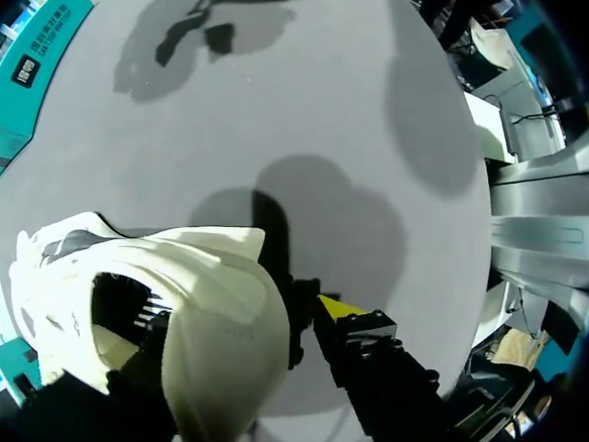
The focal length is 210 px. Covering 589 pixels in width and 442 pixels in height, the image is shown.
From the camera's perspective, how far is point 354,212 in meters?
0.153

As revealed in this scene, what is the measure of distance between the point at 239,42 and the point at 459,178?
0.811 feet

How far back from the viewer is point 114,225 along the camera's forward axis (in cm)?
13.4

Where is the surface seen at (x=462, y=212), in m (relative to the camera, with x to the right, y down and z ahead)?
(0.168, -0.008, 0.164)

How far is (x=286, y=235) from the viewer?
0.149 m

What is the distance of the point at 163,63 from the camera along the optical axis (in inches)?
5.29

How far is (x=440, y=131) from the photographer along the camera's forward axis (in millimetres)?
161

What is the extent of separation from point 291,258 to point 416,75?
223 millimetres

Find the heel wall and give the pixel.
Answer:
(217, 272)

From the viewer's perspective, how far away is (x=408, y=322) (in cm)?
16.0

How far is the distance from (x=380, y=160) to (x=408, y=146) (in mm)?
35

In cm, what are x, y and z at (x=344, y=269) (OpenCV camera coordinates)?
(3.7, 3.6, 15.3)

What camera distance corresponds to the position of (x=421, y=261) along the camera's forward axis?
16.0cm

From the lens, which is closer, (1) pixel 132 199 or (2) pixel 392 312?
(1) pixel 132 199

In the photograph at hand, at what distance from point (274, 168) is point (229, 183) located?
0.111 ft

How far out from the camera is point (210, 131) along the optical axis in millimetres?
142
